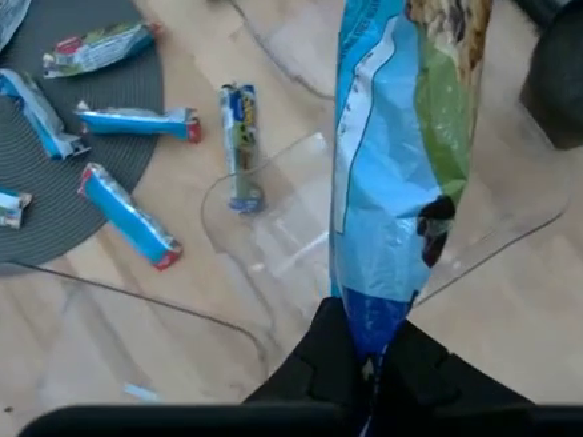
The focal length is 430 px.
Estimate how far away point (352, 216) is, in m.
0.08
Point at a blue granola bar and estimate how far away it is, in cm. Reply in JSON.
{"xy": [398, 160], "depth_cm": 7.2}
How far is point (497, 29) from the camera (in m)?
0.44
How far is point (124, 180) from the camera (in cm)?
45.4
